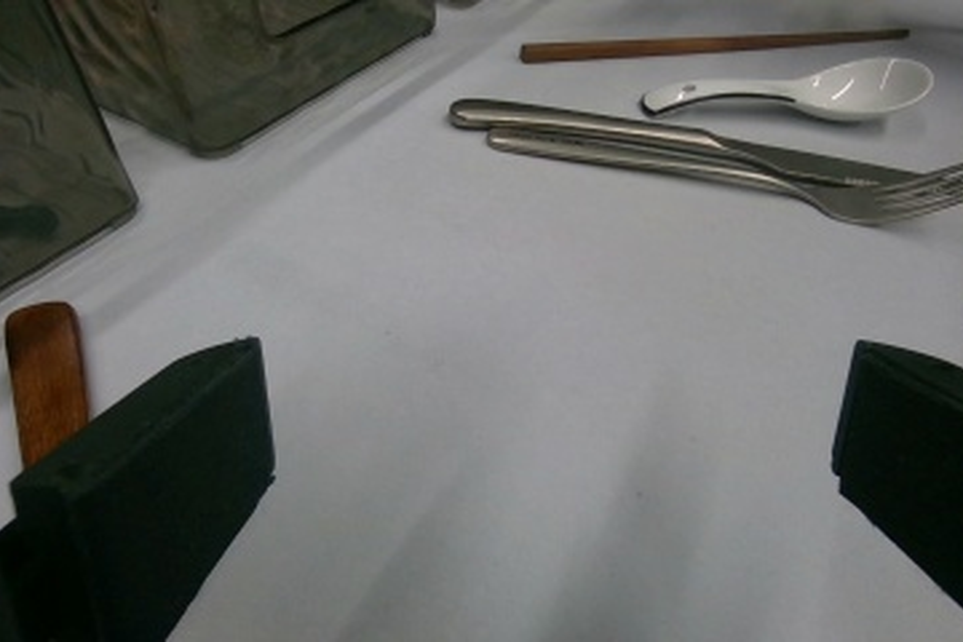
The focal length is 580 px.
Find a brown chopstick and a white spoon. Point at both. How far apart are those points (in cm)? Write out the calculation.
Brown chopstick: at (536, 52), depth ≈ 28.9 cm
White spoon: at (860, 89), depth ≈ 26.8 cm
Gap in the image plane ≈ 15.2 cm
Depth gap = 28.9 - 26.8 = 2.1 cm
Distance = sqrt(gap in the image plane^2 + depth gap^2) = sqrt(15.2^2 + 2.1^2) = 15.3 cm
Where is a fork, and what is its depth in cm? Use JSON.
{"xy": [902, 199], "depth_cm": 22.7}
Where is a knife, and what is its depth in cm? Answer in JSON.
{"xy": [474, 113], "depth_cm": 24.1}
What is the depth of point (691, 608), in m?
0.128
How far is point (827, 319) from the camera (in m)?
0.191
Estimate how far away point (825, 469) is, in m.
0.154
